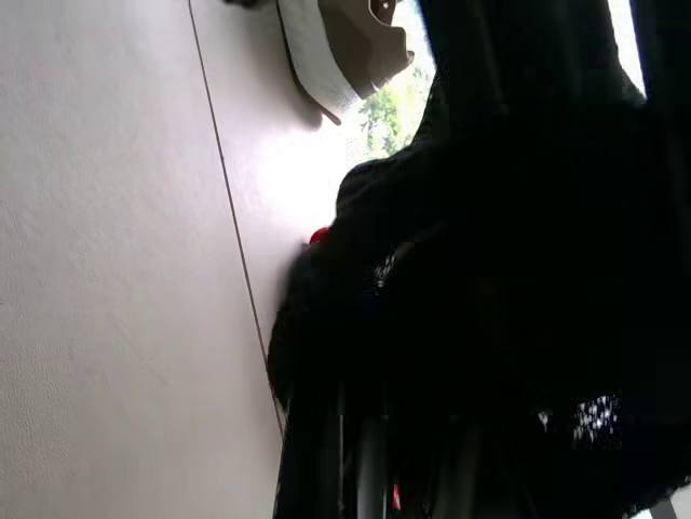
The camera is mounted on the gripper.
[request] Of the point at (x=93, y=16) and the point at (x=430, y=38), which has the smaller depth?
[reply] the point at (x=430, y=38)
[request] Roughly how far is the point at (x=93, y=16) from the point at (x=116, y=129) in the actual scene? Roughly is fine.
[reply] 2 inches
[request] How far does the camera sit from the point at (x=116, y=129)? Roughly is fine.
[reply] 7 inches
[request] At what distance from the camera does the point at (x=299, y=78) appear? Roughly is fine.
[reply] 16 inches
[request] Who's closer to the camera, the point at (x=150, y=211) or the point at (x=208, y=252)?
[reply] the point at (x=150, y=211)
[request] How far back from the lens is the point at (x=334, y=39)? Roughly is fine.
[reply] 15 inches
